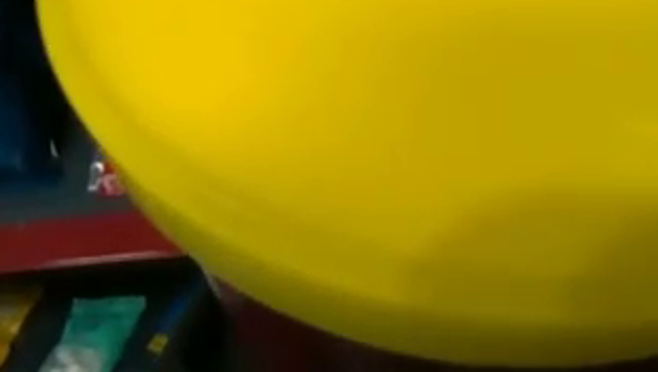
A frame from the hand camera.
pixel x=122, y=362 range from camera: 94 cm
estimated depth of pixel x=124, y=353: 95 cm
pixel x=24, y=109 to pixel x=122, y=362 dist: 46 cm
range to pixel x=77, y=302: 104 cm
